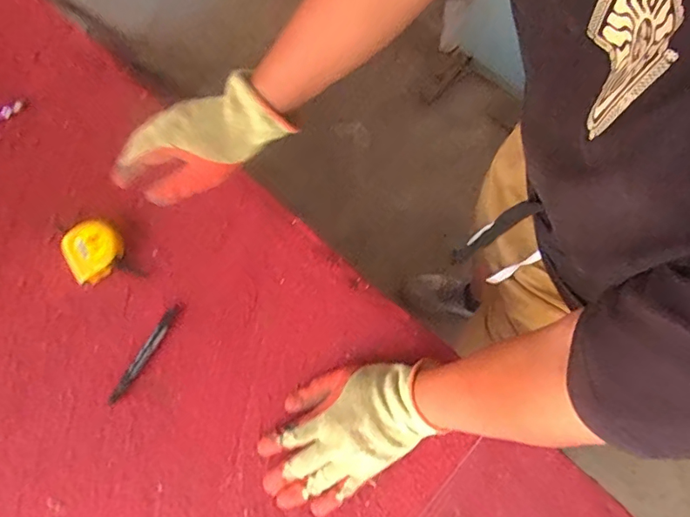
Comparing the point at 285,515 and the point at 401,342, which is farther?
the point at 401,342

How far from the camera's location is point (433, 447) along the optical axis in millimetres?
581

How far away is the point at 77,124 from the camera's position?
2.487ft

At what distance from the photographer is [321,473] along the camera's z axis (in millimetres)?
549

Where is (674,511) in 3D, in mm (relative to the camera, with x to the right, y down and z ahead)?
(877, 673, 1318)

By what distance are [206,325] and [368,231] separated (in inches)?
42.08

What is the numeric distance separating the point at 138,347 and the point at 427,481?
15.13 inches

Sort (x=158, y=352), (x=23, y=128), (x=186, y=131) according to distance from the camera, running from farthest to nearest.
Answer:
(x=23, y=128), (x=158, y=352), (x=186, y=131)

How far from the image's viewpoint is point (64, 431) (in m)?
0.587

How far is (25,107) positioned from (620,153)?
0.773m

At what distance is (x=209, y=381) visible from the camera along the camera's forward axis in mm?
603

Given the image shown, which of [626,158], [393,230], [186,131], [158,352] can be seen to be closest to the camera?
[626,158]

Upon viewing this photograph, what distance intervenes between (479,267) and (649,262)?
44.88 inches

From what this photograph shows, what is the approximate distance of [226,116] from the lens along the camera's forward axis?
1.787 ft

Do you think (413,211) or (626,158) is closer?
(626,158)

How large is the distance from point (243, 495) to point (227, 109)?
437mm

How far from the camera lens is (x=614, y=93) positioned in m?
0.282

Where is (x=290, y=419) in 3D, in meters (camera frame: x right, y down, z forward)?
(-0.064, 0.189, 0.580)

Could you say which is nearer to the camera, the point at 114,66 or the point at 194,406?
the point at 194,406

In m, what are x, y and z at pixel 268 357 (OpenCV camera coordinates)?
(-0.094, 0.121, 0.608)

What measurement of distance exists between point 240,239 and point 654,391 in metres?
0.507

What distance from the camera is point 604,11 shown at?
0.302 m

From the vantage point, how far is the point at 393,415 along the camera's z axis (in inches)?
21.42
